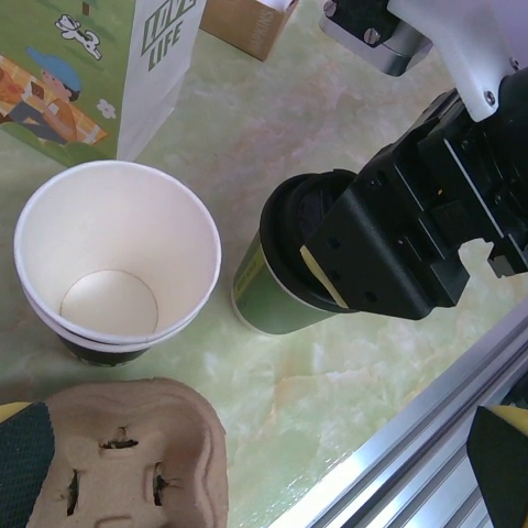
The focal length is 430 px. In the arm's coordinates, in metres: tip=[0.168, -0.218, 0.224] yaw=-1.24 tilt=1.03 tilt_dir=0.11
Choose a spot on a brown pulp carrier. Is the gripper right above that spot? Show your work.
Brown pulp carrier: at (111, 450)
Where the gripper would land: (146, 453)
Gap right in the image ≈ -0.020 m
Gap up in the image ≈ 0.000 m
Image right, in the arm's axes = (cos(yaw), sin(yaw)) = (cos(-1.24), sin(-1.24)) = (0.325, -0.946)
Image up, in the arm's axes = (-sin(yaw), cos(yaw)) = (0.946, 0.325)
Move = gap right · image right + gap up · image up = -0.020 · (0.325, -0.946) + 0.000 · (0.946, 0.325) = (-0.007, 0.019) m
Target = tip + move = (0.168, -0.218) + (-0.007, 0.019) = (0.161, -0.199) m
Distance to move = √((-0.007)² + 0.019²) = 0.02025 m
Lined up (within 0.02 m)? 0.02025 ≥ 0.02, so no
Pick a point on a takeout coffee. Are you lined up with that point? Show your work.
Takeout coffee: at (271, 303)
Where the gripper would land: (146, 453)
Gap right in the image ≈ 0.061 m
Gap up in the image ≈ 0.088 m
Image right, in the arm's axes = (cos(yaw), sin(yaw)) = (cos(-1.24), sin(-1.24)) = (0.325, -0.946)
Image up, in the arm's axes = (-sin(yaw), cos(yaw)) = (0.946, 0.325)
Move = gap right · image right + gap up · image up = 0.061 · (0.325, -0.946) + 0.088 · (0.946, 0.325) = (0.103, -0.029) m
Target = tip + move = (0.168, -0.218) + (0.103, -0.029) = (0.271, -0.247) m
Distance to move = √(0.103² + (-0.029)²) = 0.107 m
Lined up (within 0.02 m)? 0.107 ≥ 0.02, so no
